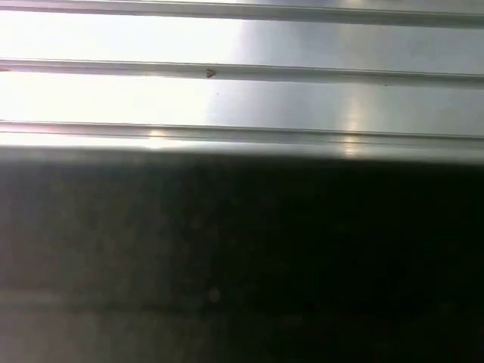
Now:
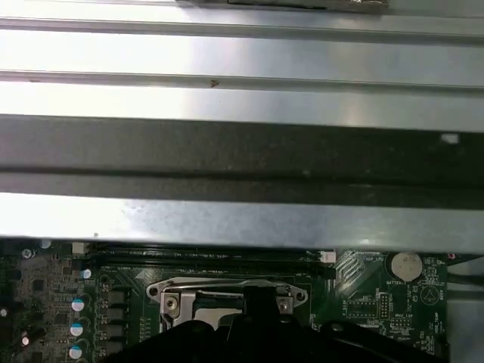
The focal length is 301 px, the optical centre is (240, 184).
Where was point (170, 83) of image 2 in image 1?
[163, 73]
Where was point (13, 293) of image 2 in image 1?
out of view
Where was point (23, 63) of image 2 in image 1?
out of view
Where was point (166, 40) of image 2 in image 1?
[158, 26]
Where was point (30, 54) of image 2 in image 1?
out of view
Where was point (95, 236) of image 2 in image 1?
out of view
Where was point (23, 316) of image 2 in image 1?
out of view
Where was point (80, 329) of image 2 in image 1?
out of view
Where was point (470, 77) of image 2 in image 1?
out of view
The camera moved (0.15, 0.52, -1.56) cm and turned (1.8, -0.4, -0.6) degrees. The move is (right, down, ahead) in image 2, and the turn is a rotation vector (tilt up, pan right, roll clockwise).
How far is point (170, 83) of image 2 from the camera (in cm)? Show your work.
In image 1: (163, 73)
Lens distortion: small
Without the rotation = (163, 73) rotated by (-1.8, 0.4, 0.6) degrees = (167, 83)
Disparity in x = 167 - 170 = -3 px, too small to triangulate
Estimated depth: about 22.3 cm
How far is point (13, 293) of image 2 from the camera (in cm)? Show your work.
In image 1: out of view, so can't triangulate
Estimated depth: about 19.0 cm
